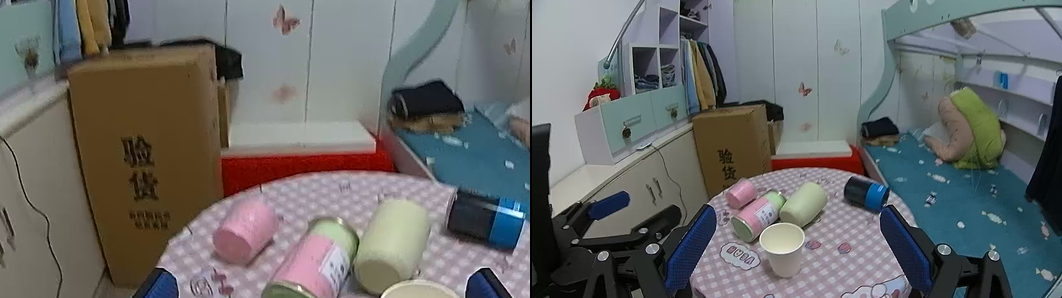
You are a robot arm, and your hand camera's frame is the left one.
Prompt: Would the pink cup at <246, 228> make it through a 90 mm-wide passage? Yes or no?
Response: yes

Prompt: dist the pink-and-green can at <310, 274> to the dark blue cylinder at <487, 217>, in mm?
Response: 282 mm

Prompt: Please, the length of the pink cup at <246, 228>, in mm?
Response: 96 mm

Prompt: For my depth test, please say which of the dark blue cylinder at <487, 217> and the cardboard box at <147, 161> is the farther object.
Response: the cardboard box

